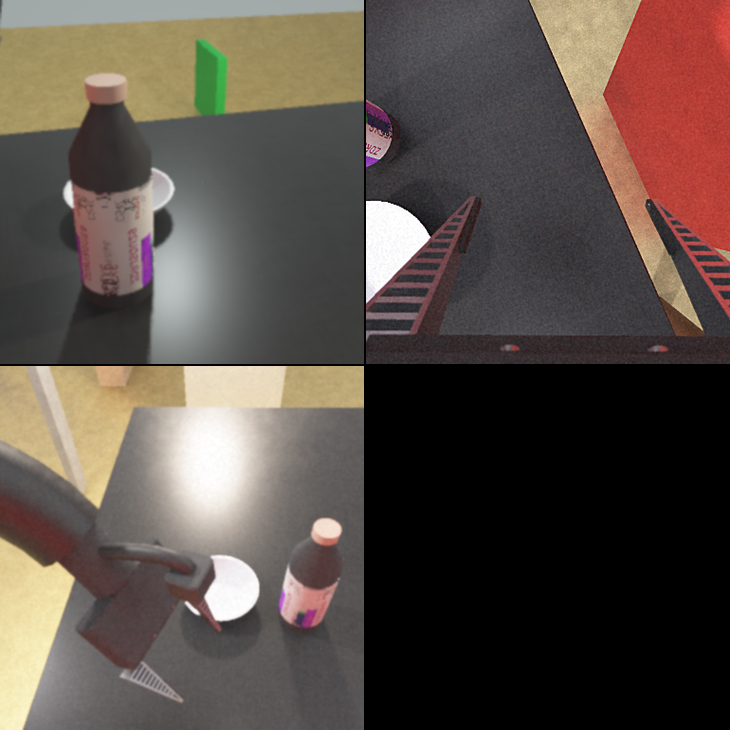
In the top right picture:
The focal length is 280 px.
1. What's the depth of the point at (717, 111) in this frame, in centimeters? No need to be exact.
About 51 centimeters
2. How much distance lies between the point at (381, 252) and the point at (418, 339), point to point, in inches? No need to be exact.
About 9 inches
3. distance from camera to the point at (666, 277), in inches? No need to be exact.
About 40 inches
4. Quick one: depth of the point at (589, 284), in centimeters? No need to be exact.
About 26 centimeters
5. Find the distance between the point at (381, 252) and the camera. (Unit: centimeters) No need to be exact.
About 26 centimeters
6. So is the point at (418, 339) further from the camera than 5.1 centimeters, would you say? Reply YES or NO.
YES
